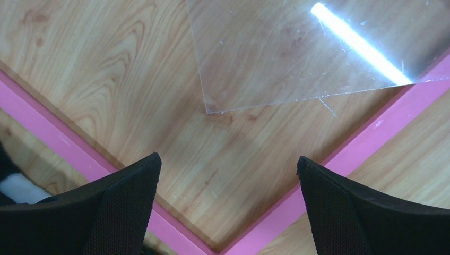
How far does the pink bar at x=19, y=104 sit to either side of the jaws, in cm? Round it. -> Left by 18 centimetres
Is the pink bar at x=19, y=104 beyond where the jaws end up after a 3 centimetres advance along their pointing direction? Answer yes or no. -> Yes
